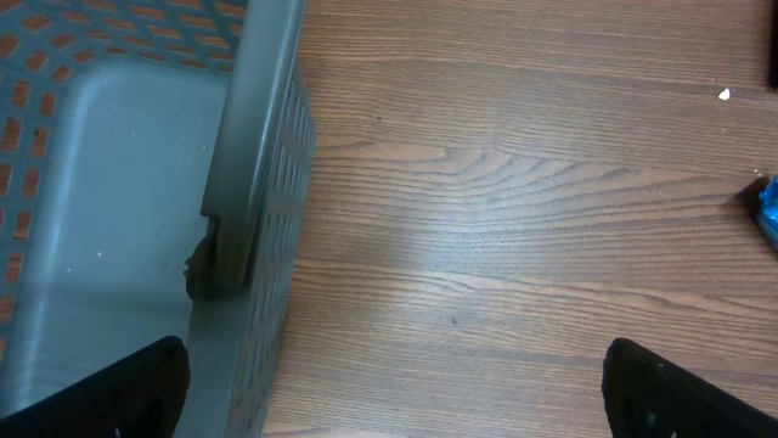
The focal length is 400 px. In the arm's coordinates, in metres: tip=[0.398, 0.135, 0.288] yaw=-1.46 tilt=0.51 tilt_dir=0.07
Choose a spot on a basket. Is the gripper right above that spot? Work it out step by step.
Basket: pixel (249, 208)
Where the gripper would land: (384, 269)
Offset right in the image ~ -0.052 m
Offset up in the image ~ 0.040 m
Image right, in the arm's axes = (cos(yaw), sin(yaw)) = (cos(-1.46), sin(-1.46)) = (0.111, -0.994)
Image up, in the arm's axes = (-sin(yaw), cos(yaw)) = (0.994, 0.111)
Move = offset right * image right + offset up * image up = -0.052 * (0.111, -0.994) + 0.040 * (0.994, 0.111) = (0.034, 0.056) m
New position = tip + move = (0.398, 0.135) + (0.034, 0.056) = (0.432, 0.191) m
Length of the move = sqrt(0.034**2 + 0.056**2) = 0.066 m
Lined up (within 0.02 m)? 0.066 >= 0.02, so no
